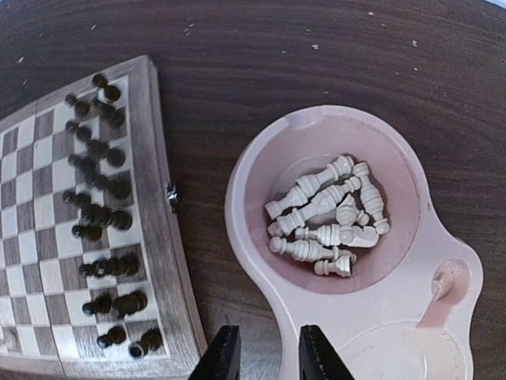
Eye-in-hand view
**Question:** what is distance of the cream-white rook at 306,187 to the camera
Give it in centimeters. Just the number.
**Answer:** 22.3

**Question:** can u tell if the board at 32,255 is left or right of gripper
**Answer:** left

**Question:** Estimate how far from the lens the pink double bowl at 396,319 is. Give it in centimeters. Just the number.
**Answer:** 16.8

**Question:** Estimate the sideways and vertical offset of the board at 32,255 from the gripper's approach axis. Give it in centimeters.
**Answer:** left: 22.4, down: 6.5

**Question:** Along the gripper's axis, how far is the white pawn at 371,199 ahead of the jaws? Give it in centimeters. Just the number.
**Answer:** 13.2

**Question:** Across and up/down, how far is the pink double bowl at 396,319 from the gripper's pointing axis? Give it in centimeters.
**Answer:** right: 8.5, down: 6.4

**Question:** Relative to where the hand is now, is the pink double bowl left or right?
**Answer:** right

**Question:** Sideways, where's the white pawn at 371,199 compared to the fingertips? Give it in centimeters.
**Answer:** right: 8.0

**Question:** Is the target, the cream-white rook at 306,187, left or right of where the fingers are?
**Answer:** right

